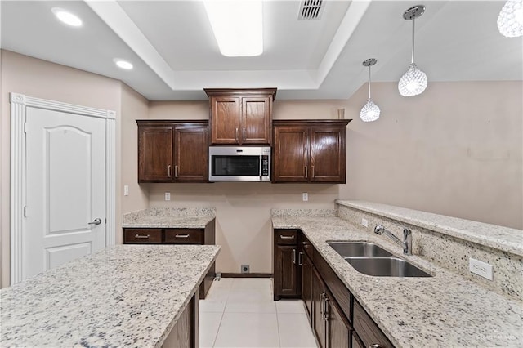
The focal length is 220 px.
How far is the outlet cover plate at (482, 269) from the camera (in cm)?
111.3
